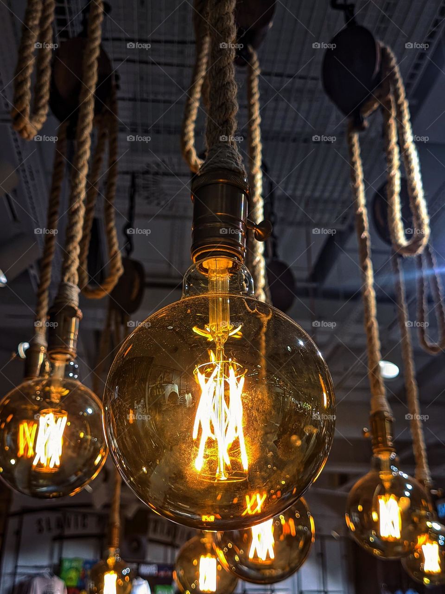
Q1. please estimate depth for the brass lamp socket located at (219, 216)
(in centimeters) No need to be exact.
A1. 79 centimeters

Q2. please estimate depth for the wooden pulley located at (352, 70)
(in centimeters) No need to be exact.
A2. 151 centimeters

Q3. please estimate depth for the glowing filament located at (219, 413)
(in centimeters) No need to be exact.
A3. 75 centimeters

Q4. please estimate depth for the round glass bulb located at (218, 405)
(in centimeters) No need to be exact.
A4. 75 centimeters

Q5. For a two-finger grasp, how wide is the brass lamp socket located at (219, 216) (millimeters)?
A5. 49 millimeters

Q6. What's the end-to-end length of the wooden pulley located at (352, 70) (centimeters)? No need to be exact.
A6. 18 centimeters

